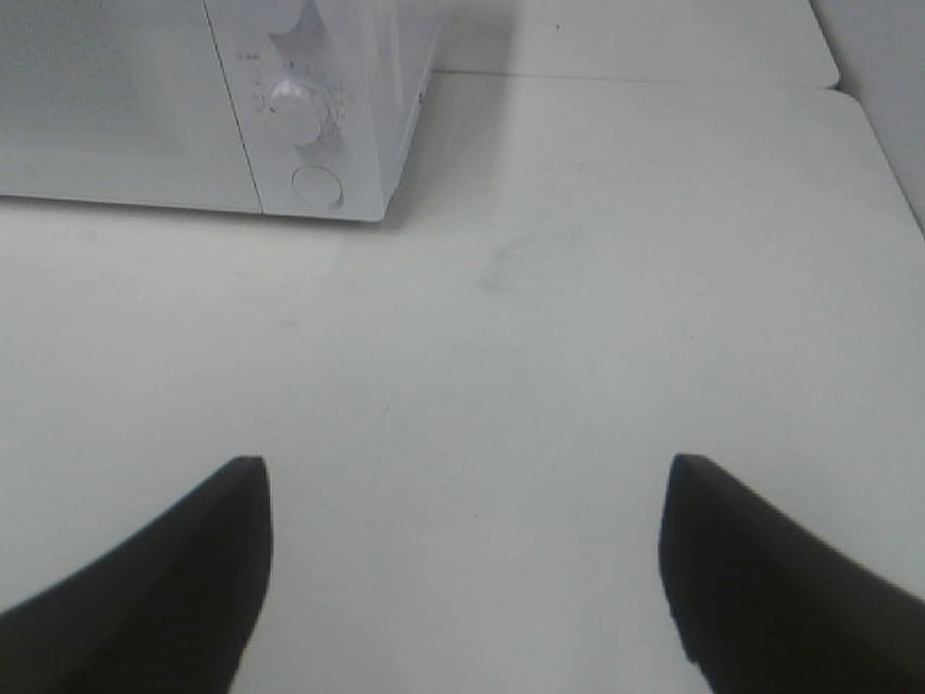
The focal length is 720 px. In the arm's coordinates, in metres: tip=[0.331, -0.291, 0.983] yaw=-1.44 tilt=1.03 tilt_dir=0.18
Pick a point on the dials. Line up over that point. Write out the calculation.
Dials: at (297, 109)
Spot straight below the gripper: below the image
Gap right in the image ≈ -0.108 m
Gap up in the image ≈ 0.333 m
Image right, in the arm's axes = (cos(yaw), sin(yaw)) = (cos(-1.44), sin(-1.44)) = (0.130, -0.991)
Image up, in the arm's axes = (-sin(yaw), cos(yaw)) = (0.991, 0.130)
Move = gap right × image right + gap up × image up = -0.108 × (0.130, -0.991) + 0.333 × (0.991, 0.130) = (0.316, 0.150) m
Goal = tip + move = (0.331, -0.291) + (0.316, 0.150) = (0.647, -0.141) m
Distance to move = √(0.316² + 0.150²) = 0.350 m
Lined up before the move (within 0.02 m)? 0.350 ≥ 0.02, so no
